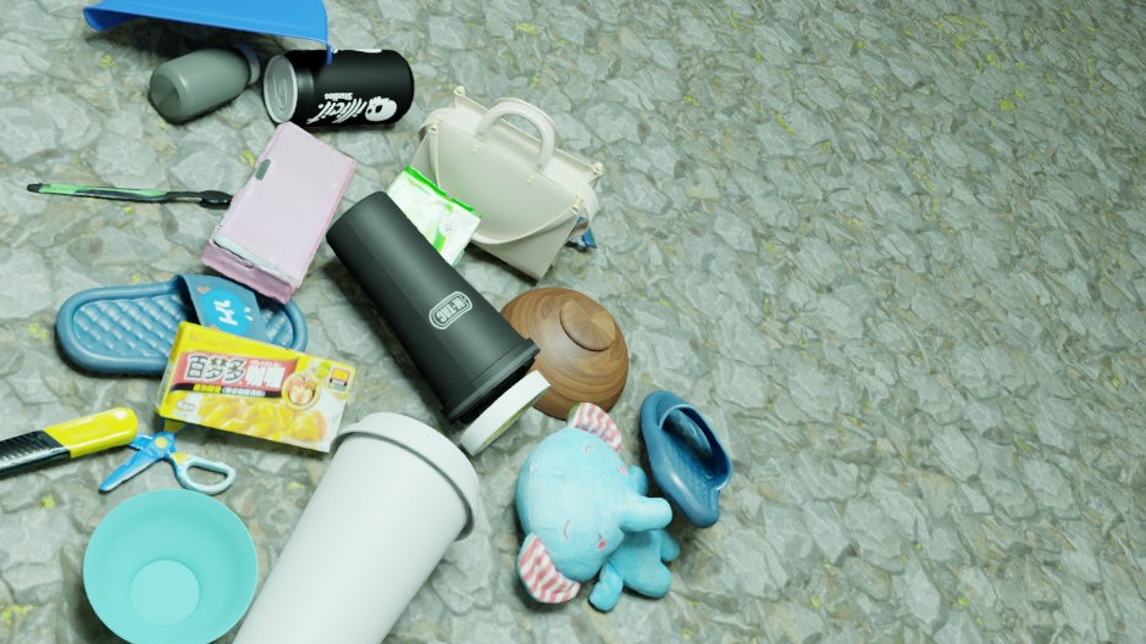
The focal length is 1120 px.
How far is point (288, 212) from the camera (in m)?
1.036
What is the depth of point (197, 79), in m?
1.100
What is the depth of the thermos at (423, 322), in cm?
102.2
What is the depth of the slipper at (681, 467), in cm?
104.6
